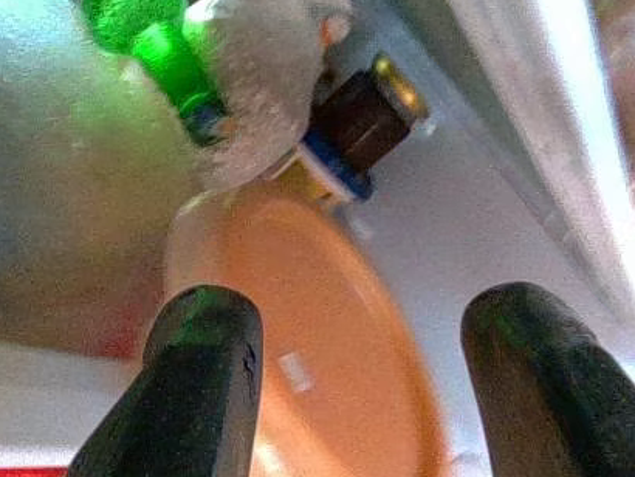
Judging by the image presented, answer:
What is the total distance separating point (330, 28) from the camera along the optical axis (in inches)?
19.82

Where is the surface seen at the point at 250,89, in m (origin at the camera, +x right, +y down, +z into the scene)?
(-0.047, -0.103, 0.451)

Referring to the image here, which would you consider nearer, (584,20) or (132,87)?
(584,20)

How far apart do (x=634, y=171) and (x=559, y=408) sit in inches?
7.11

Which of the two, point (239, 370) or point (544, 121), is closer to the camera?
point (239, 370)

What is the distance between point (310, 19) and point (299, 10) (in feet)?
0.04

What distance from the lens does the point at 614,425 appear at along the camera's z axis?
0.06m

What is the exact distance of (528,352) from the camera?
7.8 cm

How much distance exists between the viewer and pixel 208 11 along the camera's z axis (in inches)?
17.64

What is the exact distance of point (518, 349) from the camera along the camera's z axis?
0.08 m

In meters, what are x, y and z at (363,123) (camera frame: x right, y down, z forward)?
(0.041, -0.103, 0.580)

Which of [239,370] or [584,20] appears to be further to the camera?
[584,20]

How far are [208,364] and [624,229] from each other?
0.18 m

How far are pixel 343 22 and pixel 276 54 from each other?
0.208 ft

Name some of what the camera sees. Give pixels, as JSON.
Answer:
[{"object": "orange container", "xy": [332, 370]}]

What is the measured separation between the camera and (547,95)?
0.15 m

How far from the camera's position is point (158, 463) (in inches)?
2.30

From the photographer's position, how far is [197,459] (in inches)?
2.33
